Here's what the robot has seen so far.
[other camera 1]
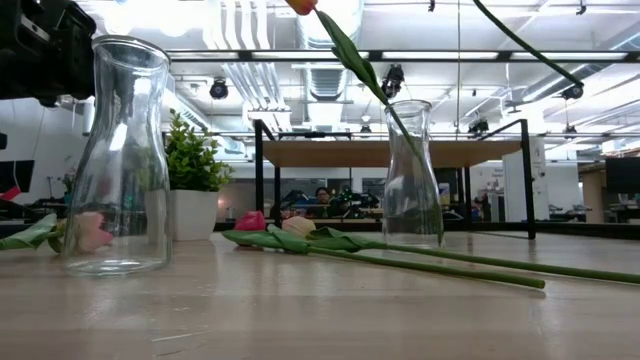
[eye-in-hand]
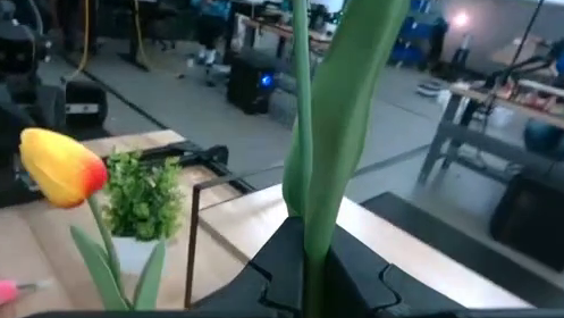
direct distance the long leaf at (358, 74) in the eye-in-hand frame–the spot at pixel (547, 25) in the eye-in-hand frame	5.5 m.
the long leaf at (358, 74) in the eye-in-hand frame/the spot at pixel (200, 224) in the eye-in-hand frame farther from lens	The spot at pixel (200, 224) in the eye-in-hand frame.
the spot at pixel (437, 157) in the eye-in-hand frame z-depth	3.1 m.
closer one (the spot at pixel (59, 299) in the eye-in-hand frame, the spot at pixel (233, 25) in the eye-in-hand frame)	The spot at pixel (59, 299) in the eye-in-hand frame.
